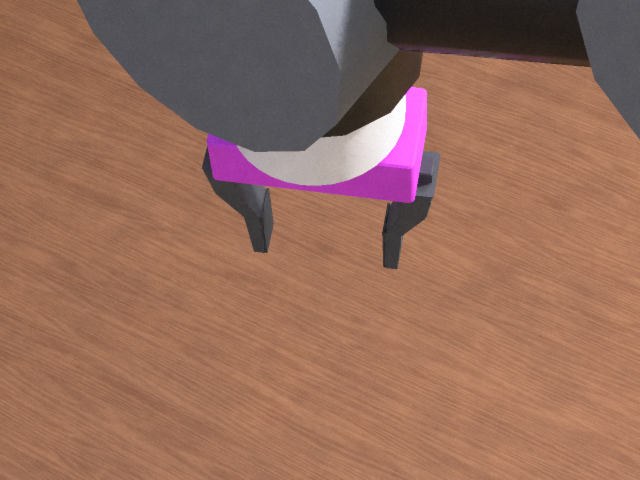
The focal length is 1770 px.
[request] does the point at (274, 118) exceed 1 m in distance from the camera
A: No B: Yes
[reply] A
[request] The point at (400, 217) — depth?
A: 1.08 m B: 0.30 m C: 0.70 m D: 0.46 m
[reply] C
[request] Checking: how far is the point at (515, 193) from my camera right now?
A: 0.74 m B: 4.04 m C: 2.30 m D: 1.31 m
[reply] C
[request] How far is the point at (55, 335) from the point at (400, 217)?
A: 2.37 m B: 1.07 m C: 1.59 m
[reply] C
[request] Using depth, how far is the point at (466, 277) from the point at (229, 367)?
A: 0.17 m B: 0.09 m C: 0.32 m
[reply] C
[request] Estimate how far from the lens the point at (115, 312) is.
A: 2.26 m B: 1.03 m
[reply] A
[request] Determine the distance from the point at (274, 118) to the point at (515, 193).
A: 3.70 m B: 0.84 m C: 1.76 m
[reply] C
